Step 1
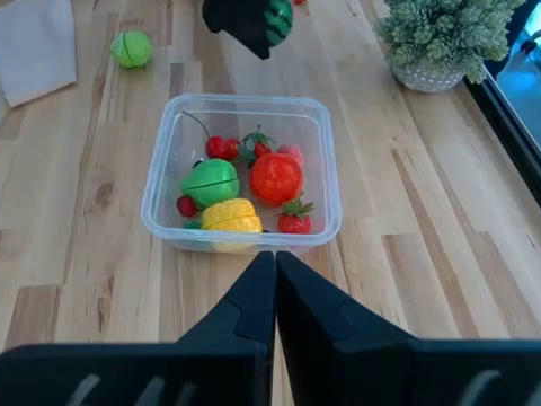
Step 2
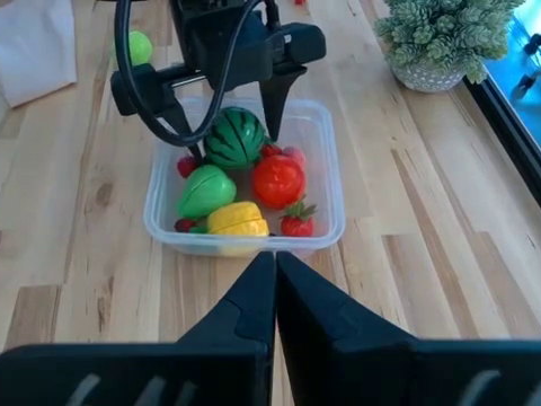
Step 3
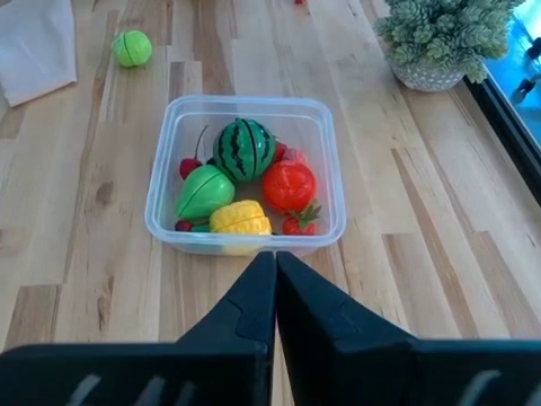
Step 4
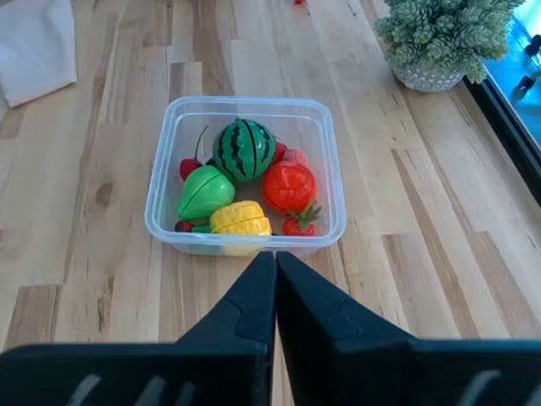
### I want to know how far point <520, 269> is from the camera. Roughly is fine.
Approx. 0.37 m.

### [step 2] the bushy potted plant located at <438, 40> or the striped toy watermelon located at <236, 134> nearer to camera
The striped toy watermelon.

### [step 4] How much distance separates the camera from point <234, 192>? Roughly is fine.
Approx. 0.36 m.

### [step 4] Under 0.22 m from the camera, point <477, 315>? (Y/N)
N.

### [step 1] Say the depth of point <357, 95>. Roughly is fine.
Approx. 0.50 m.

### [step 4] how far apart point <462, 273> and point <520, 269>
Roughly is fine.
Approx. 0.06 m.

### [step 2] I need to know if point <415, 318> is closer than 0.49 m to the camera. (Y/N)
Y.

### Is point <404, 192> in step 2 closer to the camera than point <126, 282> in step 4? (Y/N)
N.

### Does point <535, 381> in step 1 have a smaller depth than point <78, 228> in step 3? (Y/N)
Y.

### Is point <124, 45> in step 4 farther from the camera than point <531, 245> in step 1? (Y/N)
Y.

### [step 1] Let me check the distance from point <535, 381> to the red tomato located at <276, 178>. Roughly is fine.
Approx. 0.33 m.

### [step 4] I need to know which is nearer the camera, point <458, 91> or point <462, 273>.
Point <462, 273>.

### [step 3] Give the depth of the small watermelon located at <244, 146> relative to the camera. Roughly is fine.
Approx. 0.37 m.

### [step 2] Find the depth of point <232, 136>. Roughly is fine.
Approx. 0.35 m.

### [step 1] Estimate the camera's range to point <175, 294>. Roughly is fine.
Approx. 0.33 m.

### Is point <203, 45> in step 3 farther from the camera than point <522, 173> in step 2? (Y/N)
Y.

